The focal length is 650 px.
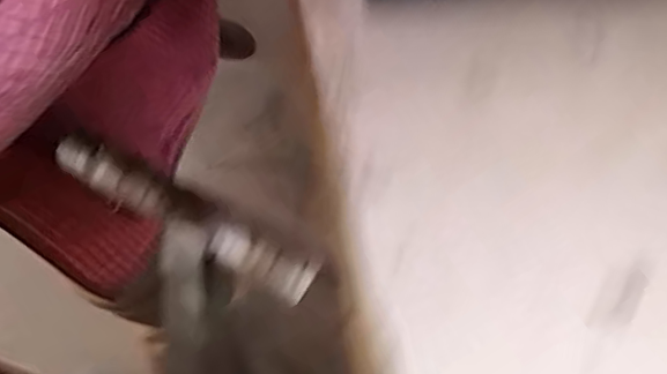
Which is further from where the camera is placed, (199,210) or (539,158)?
(199,210)

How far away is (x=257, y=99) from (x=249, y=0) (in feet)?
0.625

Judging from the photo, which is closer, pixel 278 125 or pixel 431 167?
pixel 431 167

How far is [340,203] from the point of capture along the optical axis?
261 millimetres

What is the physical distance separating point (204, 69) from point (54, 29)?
0.392 meters

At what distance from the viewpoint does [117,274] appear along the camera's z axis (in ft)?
1.663

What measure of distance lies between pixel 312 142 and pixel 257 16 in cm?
25.9

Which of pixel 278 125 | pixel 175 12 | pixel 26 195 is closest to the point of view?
pixel 26 195

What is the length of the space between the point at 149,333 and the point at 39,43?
733 mm

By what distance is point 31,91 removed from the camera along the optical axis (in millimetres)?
315

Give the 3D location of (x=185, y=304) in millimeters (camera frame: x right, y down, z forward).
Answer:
(-100, 79, 442)

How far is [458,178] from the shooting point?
0.267m

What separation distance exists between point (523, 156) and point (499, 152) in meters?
0.010

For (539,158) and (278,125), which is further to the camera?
(278,125)

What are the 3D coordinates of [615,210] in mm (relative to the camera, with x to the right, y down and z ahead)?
(113, 9, 262)

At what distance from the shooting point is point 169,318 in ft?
1.521

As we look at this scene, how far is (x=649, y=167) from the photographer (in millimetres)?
271

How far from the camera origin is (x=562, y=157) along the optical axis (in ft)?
0.908

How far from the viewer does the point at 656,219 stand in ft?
0.855

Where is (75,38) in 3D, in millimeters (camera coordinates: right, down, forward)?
(-127, -73, 323)

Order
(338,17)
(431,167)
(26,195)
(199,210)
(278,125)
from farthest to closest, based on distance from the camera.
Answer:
(278,125)
(26,195)
(199,210)
(338,17)
(431,167)

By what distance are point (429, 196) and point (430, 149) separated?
0.023 m

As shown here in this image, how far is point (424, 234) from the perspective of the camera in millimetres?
249
